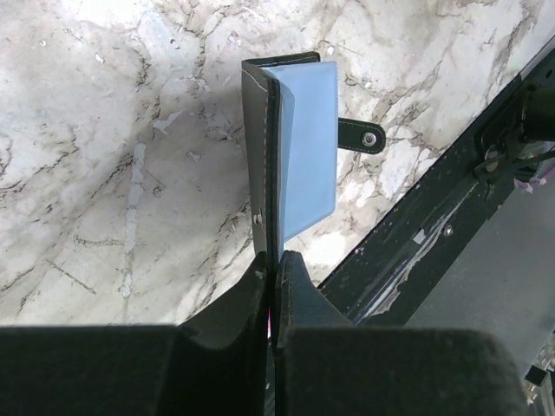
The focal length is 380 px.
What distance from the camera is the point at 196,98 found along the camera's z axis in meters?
0.224

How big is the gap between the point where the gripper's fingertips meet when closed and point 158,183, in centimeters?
10.7

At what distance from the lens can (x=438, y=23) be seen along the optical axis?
32.6 centimetres

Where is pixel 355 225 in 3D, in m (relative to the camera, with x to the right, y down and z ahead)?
(0.067, 0.015, 0.321)

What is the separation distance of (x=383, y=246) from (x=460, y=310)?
189mm

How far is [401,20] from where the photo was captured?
0.301 m

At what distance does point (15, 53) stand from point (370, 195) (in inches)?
10.07

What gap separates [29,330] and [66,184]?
0.185 m

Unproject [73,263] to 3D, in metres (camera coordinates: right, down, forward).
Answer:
(-0.110, 0.030, 0.207)

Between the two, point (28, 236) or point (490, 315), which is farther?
point (490, 315)

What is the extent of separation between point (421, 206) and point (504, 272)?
232 millimetres

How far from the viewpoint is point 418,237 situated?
0.373m

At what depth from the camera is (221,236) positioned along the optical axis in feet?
0.829

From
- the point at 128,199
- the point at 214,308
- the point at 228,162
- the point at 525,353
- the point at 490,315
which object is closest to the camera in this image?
the point at 214,308

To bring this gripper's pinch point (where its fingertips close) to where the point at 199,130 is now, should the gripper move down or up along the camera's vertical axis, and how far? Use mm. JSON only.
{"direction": "up", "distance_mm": 67}

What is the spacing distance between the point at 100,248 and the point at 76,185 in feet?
0.122

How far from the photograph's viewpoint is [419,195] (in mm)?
362

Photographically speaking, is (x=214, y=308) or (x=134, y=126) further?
(x=134, y=126)

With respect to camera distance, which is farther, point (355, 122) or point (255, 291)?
point (355, 122)

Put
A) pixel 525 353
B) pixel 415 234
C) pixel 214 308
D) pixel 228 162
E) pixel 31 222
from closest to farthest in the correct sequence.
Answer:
pixel 214 308, pixel 31 222, pixel 228 162, pixel 415 234, pixel 525 353

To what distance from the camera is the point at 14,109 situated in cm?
18.0

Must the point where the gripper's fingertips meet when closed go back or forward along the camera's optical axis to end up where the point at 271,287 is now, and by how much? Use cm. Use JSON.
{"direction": "back", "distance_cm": 3.6}

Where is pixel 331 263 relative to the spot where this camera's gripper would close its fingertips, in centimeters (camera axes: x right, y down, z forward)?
(4.6, 2.6, 16.6)

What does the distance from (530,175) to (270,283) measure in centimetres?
49.9

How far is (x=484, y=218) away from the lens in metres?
0.436

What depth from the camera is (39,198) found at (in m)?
0.192

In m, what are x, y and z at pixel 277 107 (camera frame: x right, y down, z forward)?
(0.000, -0.030, 0.110)
